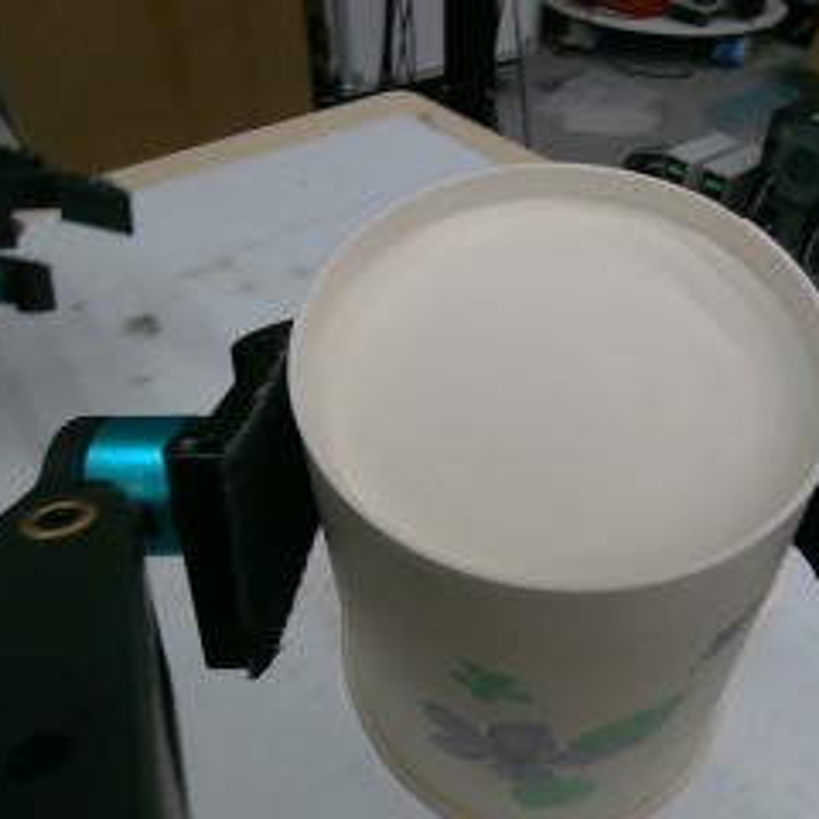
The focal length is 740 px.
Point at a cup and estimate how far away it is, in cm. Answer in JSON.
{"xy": [564, 479], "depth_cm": 7.7}
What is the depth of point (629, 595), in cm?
6.8
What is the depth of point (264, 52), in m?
1.673
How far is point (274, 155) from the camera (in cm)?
65.3
